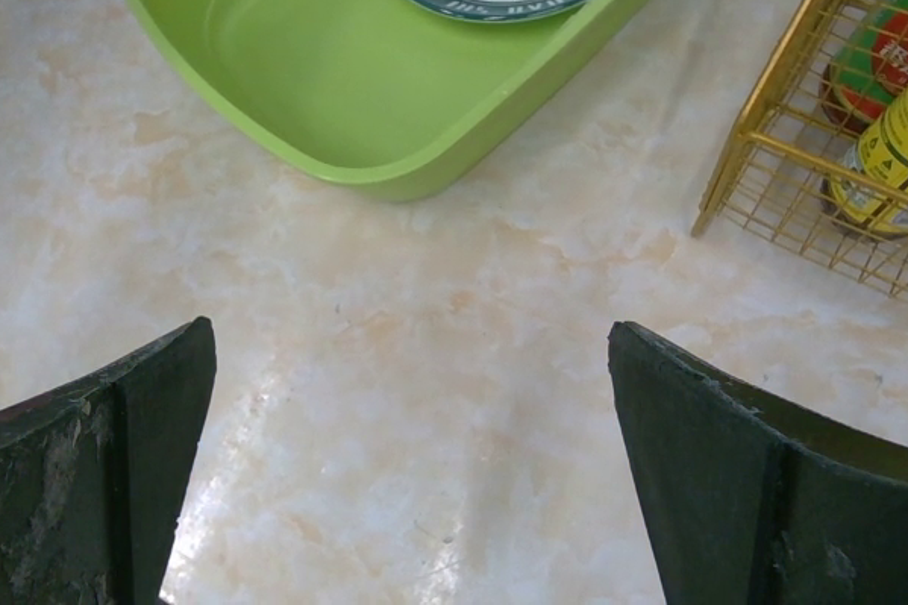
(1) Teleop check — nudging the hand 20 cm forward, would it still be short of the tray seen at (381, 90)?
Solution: Yes
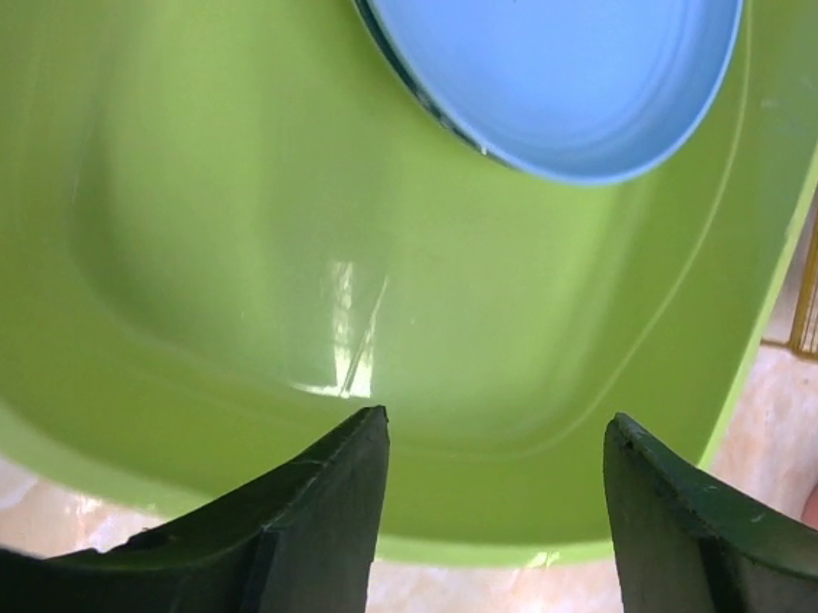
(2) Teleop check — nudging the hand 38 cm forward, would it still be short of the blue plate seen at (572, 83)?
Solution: No
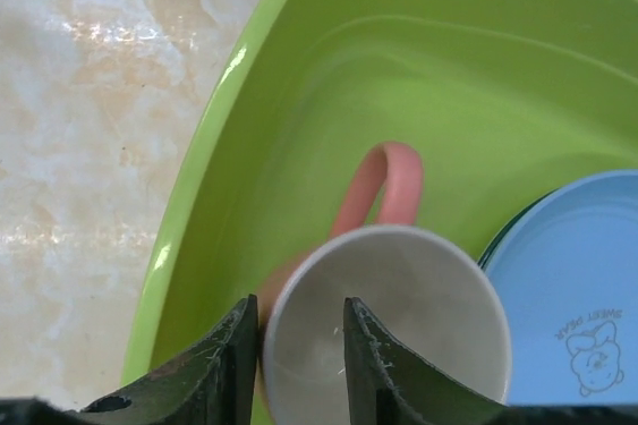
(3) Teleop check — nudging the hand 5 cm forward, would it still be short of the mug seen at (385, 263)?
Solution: No
